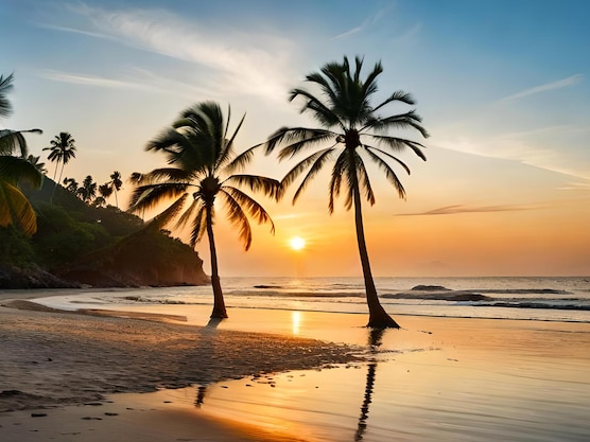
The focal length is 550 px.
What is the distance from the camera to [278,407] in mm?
6947

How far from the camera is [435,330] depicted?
2157 centimetres

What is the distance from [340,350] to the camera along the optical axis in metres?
14.0

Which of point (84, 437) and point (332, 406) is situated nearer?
point (84, 437)

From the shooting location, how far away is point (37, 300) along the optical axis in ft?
120

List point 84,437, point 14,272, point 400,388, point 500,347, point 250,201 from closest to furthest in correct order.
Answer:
point 84,437 → point 400,388 → point 500,347 → point 250,201 → point 14,272

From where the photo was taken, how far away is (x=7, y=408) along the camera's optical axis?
18.7 ft

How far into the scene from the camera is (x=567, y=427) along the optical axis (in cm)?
640

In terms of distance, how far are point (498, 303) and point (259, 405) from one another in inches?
1577

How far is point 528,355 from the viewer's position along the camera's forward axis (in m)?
13.7

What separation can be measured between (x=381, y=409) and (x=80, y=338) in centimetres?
858

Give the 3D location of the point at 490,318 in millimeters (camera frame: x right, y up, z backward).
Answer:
(10441, -5204, -29186)

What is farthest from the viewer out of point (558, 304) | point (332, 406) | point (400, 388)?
point (558, 304)

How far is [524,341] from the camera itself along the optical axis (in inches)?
679

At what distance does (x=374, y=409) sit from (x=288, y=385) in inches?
80.8

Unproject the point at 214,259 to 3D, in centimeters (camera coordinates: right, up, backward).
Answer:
(-396, -189, -2717)

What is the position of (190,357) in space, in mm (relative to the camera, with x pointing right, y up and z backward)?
(-2124, -2782, -11173)

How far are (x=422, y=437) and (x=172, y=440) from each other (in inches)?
100

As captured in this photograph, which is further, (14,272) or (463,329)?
(14,272)

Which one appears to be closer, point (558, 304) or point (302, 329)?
point (302, 329)

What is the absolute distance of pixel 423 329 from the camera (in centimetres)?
2216

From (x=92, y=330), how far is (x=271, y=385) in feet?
28.4

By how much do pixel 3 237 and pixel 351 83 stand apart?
65.5 m
